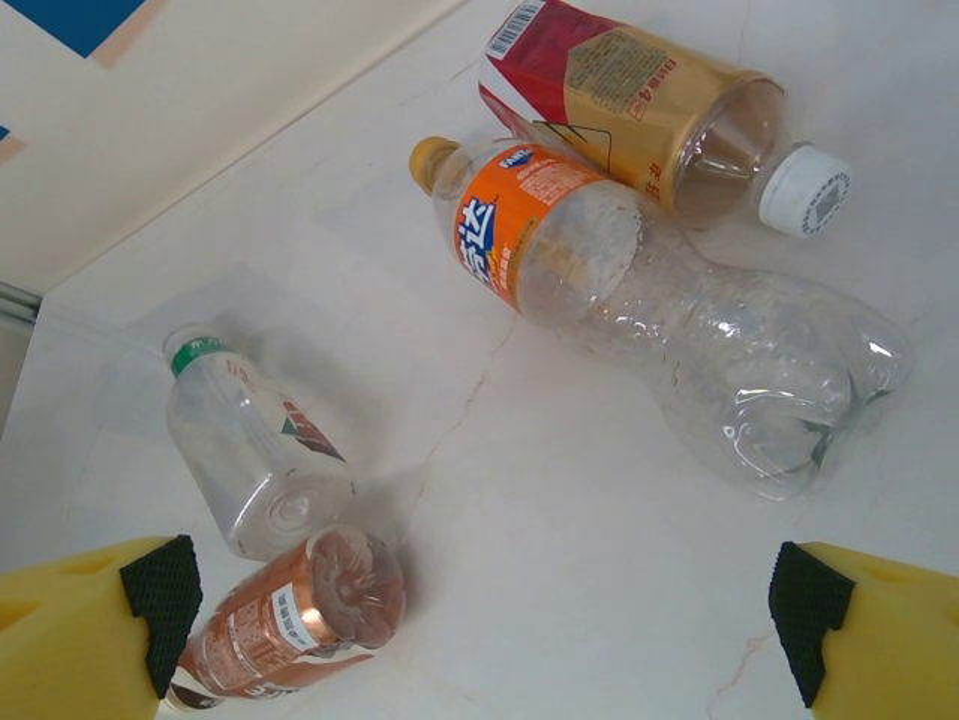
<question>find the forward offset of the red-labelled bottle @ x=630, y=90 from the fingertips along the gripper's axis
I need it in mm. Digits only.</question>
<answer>193</answer>
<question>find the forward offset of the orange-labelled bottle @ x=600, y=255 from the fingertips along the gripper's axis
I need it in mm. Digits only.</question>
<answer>141</answer>
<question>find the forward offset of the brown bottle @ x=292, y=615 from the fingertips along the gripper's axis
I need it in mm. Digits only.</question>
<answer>95</answer>
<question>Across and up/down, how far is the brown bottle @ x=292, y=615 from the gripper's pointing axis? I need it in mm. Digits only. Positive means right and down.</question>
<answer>[-76, 126]</answer>
